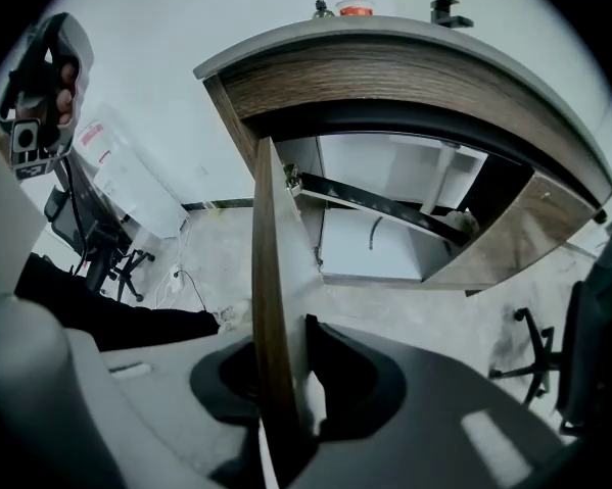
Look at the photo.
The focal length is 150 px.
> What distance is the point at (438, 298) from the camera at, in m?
0.565 m from the camera.
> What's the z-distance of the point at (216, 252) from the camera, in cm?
Roughly 93.0 cm from the viewpoint.
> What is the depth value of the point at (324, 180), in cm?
About 32.4 cm.
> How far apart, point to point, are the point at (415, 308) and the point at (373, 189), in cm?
That's roughly 61.4 cm.
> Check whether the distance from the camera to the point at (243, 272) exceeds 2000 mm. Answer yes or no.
no
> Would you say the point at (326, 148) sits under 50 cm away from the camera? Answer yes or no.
no
